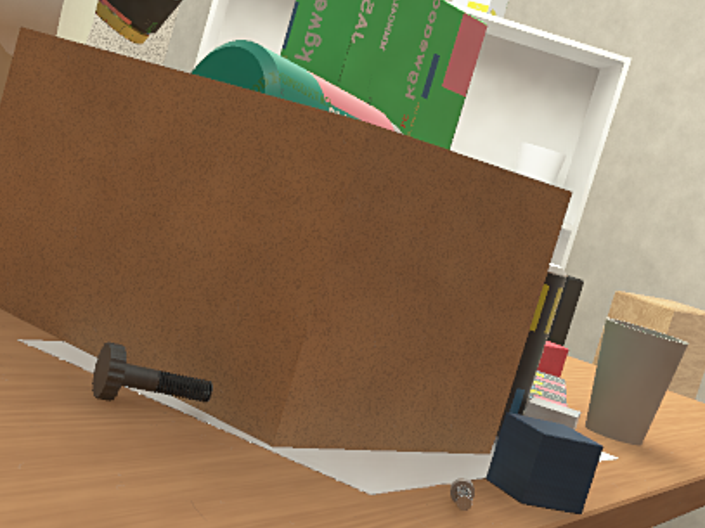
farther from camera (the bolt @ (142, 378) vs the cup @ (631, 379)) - The cup
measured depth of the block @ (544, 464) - 72 cm
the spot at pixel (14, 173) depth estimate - 85 cm
